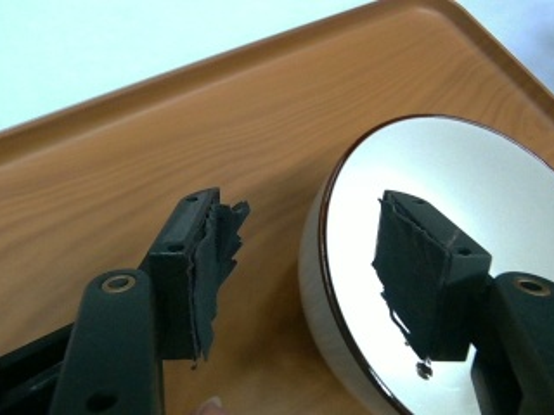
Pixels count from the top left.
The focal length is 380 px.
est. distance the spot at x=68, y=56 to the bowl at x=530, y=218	0.231 meters
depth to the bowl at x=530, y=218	0.160 meters
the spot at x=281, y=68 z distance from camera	0.221 meters
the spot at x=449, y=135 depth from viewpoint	0.152 meters
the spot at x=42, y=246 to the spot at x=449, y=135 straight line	0.168 meters
